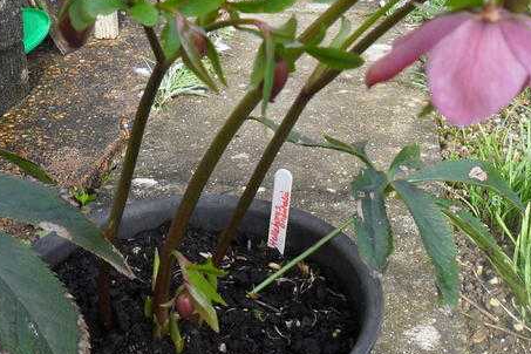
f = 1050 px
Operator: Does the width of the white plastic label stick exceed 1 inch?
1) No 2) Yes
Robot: 1) No
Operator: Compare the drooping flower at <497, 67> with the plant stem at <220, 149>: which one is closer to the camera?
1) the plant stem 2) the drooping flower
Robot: 2) the drooping flower
